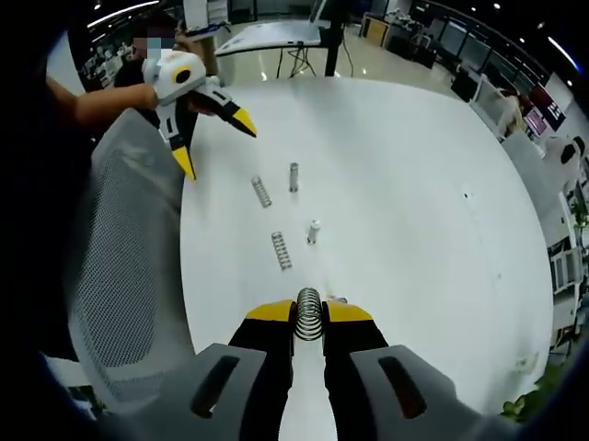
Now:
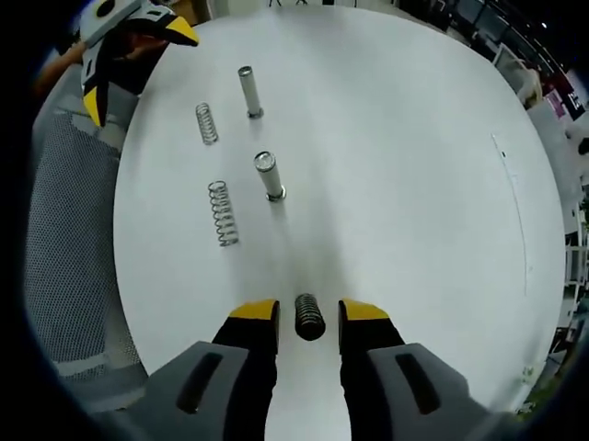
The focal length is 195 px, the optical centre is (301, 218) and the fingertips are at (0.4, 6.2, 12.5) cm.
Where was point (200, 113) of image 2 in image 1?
[255, 182]
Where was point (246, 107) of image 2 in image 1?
[288, 184]
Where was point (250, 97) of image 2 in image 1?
[292, 179]
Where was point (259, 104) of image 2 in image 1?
[296, 182]
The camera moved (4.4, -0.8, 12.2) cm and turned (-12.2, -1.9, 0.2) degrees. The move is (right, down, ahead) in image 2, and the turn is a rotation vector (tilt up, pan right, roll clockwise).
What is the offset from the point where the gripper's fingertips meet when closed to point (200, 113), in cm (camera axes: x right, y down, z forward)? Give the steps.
Match in image 1: (255, 182)
Lens distortion: too large to triangulate
Estimated depth ≈ 17.5 cm
Right of the camera ≈ -11.4 cm
Down from the camera ≈ -11.8 cm
From the fingertips = (right, down, depth) - fingertips = (-11.4, -11.8, 17.5) - (0.4, 6.2, 12.5) = (-11.8, -18.0, 5.0) cm
Is that point where the fingertips would close? no
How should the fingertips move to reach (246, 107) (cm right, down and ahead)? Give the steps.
Match in image 1: (288, 184)
Lens distortion: too large to triangulate
Estimated depth ≈ 17.6 cm
Right of the camera ≈ -5.8 cm
Down from the camera ≈ -11.7 cm
From the fingertips = (right, down, depth) - fingertips = (-5.8, -11.7, 17.6) - (0.4, 6.2, 12.5) = (-6.2, -17.9, 5.1) cm
Is that point where the fingertips would close? no
